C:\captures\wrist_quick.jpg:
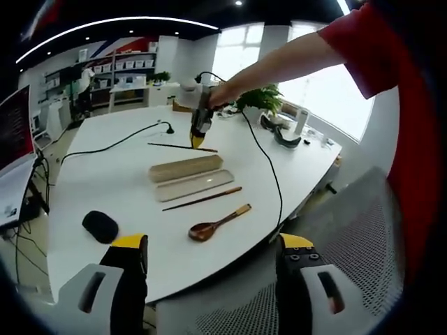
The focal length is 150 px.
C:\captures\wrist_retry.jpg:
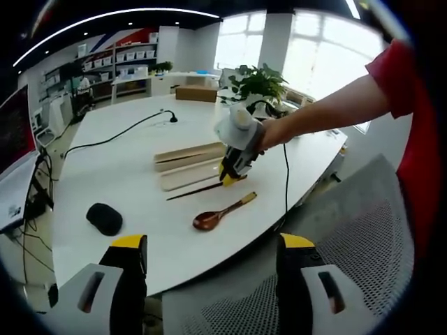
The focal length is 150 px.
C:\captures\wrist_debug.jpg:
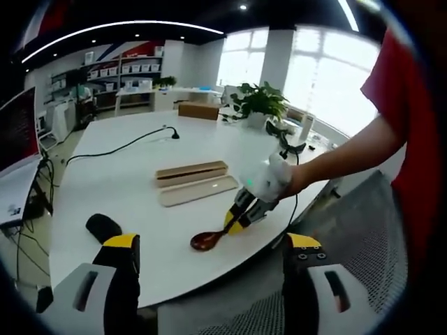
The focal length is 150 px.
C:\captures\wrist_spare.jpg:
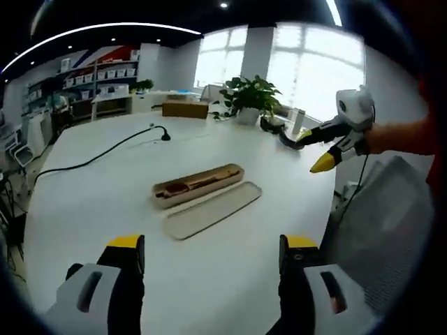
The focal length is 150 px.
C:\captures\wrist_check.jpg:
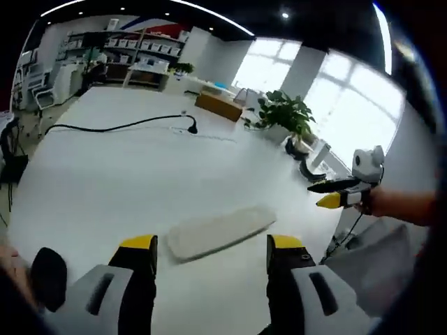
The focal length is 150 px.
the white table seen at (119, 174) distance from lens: 262 mm
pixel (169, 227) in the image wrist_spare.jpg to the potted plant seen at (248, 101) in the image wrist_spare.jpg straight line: 921 mm
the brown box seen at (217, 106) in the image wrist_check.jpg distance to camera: 894 mm
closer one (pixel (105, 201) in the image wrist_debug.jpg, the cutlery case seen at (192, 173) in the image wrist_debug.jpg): Pixel (105, 201) in the image wrist_debug.jpg
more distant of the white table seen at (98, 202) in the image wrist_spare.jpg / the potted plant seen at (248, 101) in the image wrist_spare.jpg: The potted plant
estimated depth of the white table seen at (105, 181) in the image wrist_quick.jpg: 348 mm
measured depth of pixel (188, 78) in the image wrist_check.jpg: 2758 mm
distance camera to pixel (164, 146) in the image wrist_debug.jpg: 603 mm
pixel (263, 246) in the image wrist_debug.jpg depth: 292 mm
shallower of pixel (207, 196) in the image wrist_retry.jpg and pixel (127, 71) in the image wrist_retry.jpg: Pixel (207, 196) in the image wrist_retry.jpg
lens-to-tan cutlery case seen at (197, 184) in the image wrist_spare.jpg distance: 328 mm
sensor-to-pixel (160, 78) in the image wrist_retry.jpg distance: 2618 mm
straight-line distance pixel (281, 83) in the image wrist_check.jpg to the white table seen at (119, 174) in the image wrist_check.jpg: 3696 mm
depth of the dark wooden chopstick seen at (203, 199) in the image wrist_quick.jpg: 376 mm
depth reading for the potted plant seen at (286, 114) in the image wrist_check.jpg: 861 mm
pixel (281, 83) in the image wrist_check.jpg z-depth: 2848 mm
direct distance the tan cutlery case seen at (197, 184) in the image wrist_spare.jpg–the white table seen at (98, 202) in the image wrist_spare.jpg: 234 mm
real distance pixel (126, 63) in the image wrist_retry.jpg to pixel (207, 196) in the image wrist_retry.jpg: 6362 mm
